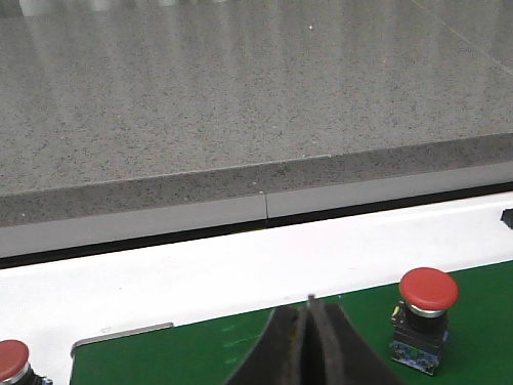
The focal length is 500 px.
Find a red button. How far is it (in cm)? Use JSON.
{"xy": [429, 289], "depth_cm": 35.5}
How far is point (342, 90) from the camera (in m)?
0.694
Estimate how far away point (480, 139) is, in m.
0.587
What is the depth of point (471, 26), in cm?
86.6
